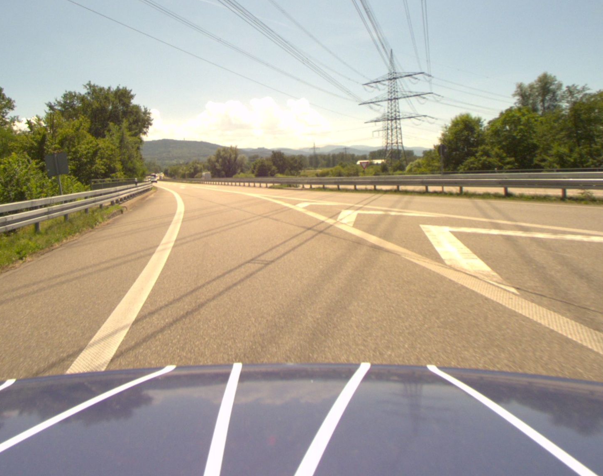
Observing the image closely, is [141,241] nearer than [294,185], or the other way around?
[141,241]

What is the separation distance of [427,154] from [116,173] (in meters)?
50.7

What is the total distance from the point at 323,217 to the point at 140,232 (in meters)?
5.69

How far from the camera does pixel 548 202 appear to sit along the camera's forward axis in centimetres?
1396

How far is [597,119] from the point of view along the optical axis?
47763 mm

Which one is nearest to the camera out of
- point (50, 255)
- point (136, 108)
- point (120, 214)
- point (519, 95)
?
point (50, 255)

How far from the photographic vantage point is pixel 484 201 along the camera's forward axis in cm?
1525

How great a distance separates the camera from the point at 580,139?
46955mm

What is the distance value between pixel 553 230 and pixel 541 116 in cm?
5906

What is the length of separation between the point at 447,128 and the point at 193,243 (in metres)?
57.8

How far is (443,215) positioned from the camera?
38.7 feet

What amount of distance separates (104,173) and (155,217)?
18.5 metres

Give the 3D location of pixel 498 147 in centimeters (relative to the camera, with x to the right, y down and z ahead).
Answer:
(2522, -1223, 5362)

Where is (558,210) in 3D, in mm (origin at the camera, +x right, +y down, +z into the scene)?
(6983, -888, 11991)

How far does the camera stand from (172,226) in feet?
38.4

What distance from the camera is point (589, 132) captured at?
4602cm

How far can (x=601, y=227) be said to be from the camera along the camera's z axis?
9241mm

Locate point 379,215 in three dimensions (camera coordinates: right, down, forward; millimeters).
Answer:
(2291, -787, 12544)

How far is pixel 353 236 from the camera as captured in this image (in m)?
9.10

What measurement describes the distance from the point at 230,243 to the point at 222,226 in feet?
9.36

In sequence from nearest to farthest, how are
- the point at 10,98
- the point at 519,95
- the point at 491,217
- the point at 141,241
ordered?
1. the point at 141,241
2. the point at 491,217
3. the point at 10,98
4. the point at 519,95

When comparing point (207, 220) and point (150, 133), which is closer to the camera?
point (207, 220)

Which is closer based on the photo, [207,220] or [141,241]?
[141,241]
